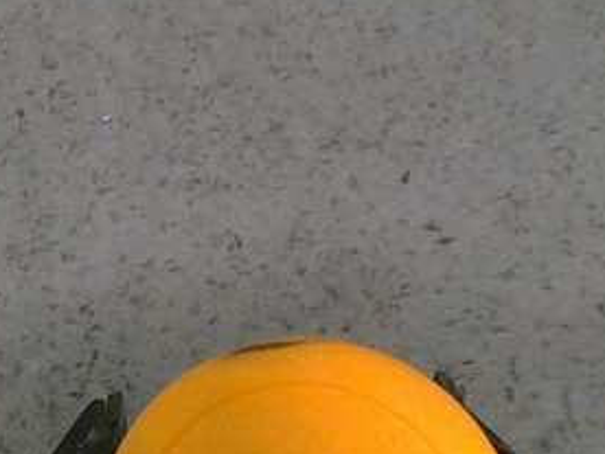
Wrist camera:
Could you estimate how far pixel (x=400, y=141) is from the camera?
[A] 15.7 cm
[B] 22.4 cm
B
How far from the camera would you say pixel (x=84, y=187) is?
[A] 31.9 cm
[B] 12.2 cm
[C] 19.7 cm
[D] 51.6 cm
C
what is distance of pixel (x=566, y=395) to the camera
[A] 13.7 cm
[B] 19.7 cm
B
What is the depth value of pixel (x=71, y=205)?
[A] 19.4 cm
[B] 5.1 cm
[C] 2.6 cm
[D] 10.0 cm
A
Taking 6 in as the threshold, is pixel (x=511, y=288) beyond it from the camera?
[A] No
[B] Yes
B
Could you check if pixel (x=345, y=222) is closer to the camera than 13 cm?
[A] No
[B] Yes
A
